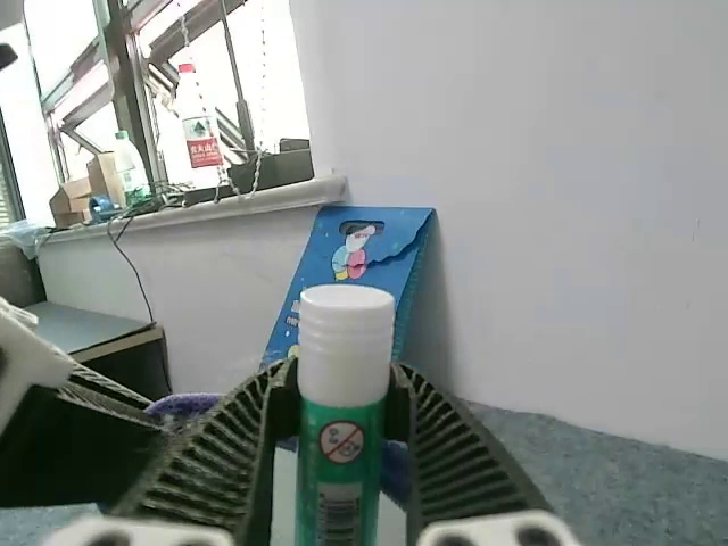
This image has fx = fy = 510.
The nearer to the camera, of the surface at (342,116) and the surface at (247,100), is the surface at (342,116).
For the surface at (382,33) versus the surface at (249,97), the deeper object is the surface at (249,97).
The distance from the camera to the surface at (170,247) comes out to one hundred seven centimetres.
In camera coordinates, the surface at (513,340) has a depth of fifty-two centimetres.
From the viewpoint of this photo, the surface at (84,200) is one hundred fifty centimetres away.
